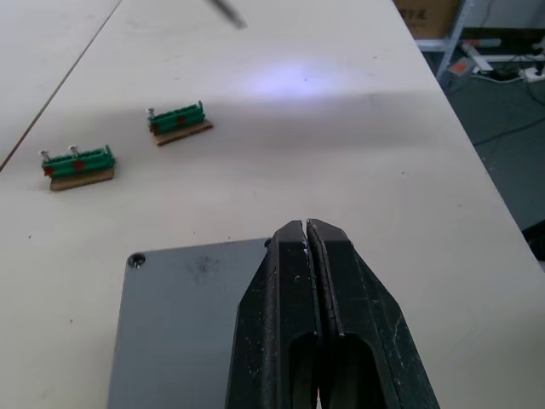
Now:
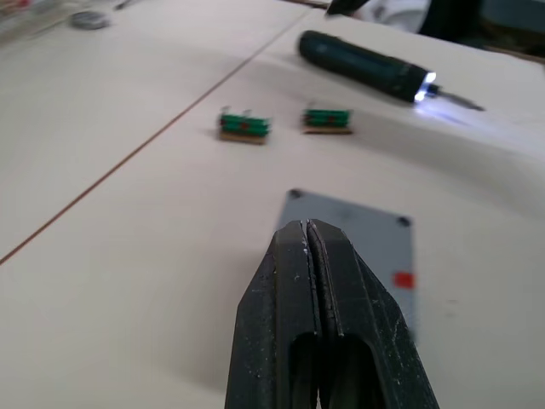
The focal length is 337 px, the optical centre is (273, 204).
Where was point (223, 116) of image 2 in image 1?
[47, 163]
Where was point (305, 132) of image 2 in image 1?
[159, 143]
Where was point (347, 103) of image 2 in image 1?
[199, 91]
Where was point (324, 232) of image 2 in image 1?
on the gripper
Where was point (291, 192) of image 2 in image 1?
[133, 257]
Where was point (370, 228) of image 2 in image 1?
[236, 269]
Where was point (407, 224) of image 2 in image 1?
hidden
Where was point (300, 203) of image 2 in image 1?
[141, 269]
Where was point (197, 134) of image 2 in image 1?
[23, 193]
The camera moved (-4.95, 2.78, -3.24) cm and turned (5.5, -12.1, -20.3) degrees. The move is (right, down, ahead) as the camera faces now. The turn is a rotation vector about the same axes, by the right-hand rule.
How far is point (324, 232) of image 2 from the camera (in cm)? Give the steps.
Match in image 1: it moves with the camera, so can't triangulate
Depth by eye ≈ 8.1 cm
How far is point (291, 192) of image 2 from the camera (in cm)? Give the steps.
Match in image 1: (133, 257)
Lens distortion: small
Corrected for the turn = (133, 257) rotated by (-5.5, 12.1, 20.3) degrees = (194, 248)
Shift in x = 194 − 291 = -97 px
Pixels from centre = 194 − 273 = -79 px
Depth = (focal length × move right − pixels from centre × move ahead) / shift = (337 × (-4.95) − (-79) × (-3.24)) / (-97) = (-1668.15 − 255.96) / (-97) = -1924.11 / (-97) = 19.8 cm
